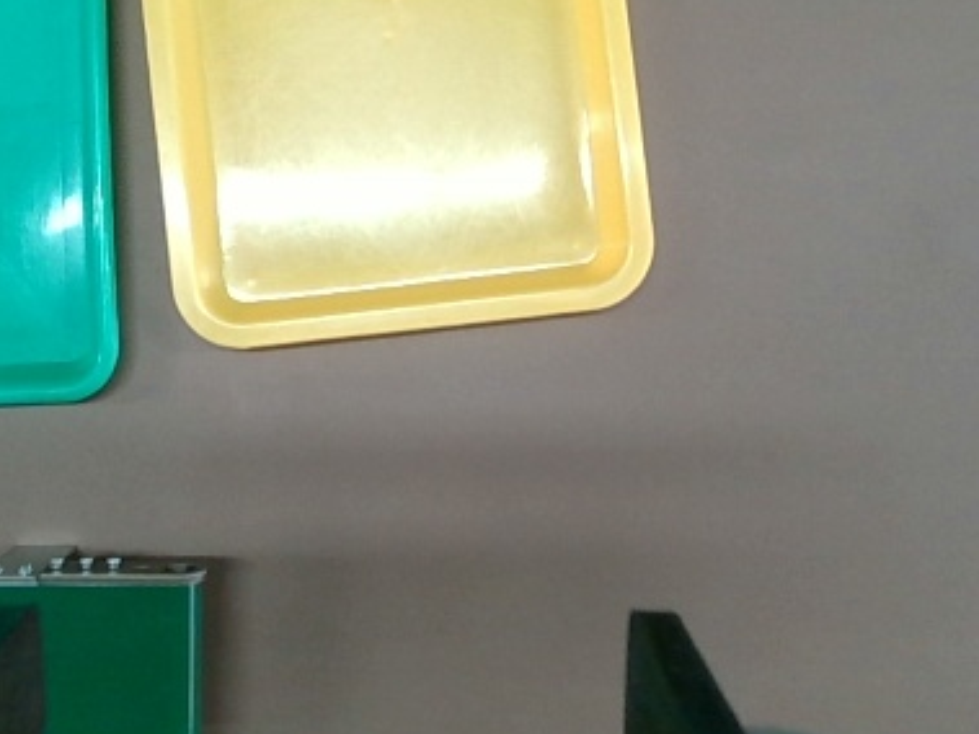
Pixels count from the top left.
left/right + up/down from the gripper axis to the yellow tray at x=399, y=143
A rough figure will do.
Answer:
1 cm to the right / 8 cm up
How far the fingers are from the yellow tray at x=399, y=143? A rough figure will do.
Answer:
43 cm
